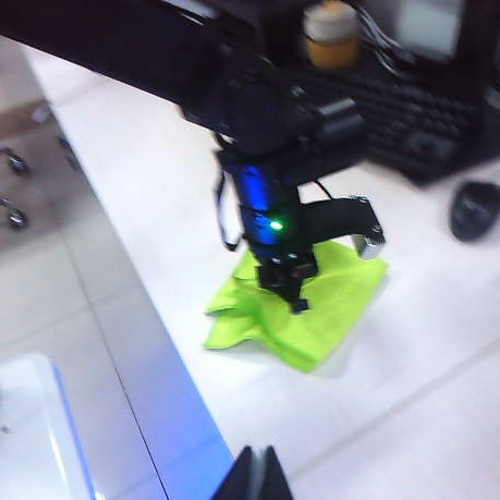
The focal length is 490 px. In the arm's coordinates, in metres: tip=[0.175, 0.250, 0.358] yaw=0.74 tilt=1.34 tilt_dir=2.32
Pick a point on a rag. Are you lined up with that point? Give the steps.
Rag: at (325, 309)
Where the gripper would land if lowered straight down: below the picture
Offset right in the picture ~ 0.006 m
Offset up in the picture ~ 0.295 m
Picture right, in the arm's axes = (cos(yaw), sin(yaw)) = (cos(0.74), sin(0.74)) = (0.738, 0.674)
Picture up, in the arm's axes = (-sin(yaw), cos(yaw)) = (-0.674, 0.738)
Move = offset right * picture right + offset up * picture up = 0.006 * (0.738, 0.674) + 0.295 * (-0.674, 0.738) = (-0.194, 0.222) m
New position = tip + move = (0.175, 0.250) + (-0.194, 0.222) = (-0.019, 0.472) m
Distance to move = sqrt((-0.194)**2 + 0.222**2) = 0.295 m
Lined up (within 0.02 m)? 0.295 >= 0.02, so no
